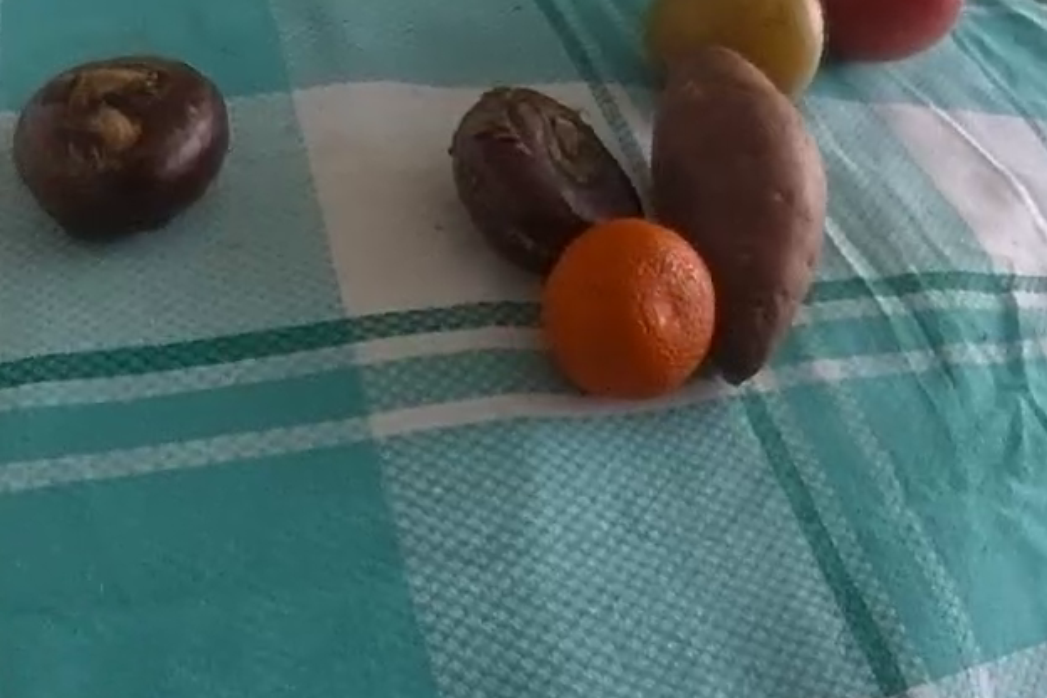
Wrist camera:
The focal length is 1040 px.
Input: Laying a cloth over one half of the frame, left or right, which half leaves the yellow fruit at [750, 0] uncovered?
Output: Left.
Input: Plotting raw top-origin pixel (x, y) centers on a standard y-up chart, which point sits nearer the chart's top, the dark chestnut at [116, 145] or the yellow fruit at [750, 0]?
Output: The dark chestnut.
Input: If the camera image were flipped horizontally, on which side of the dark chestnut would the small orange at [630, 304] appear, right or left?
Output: Left.
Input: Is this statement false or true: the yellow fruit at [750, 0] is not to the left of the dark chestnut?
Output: True.
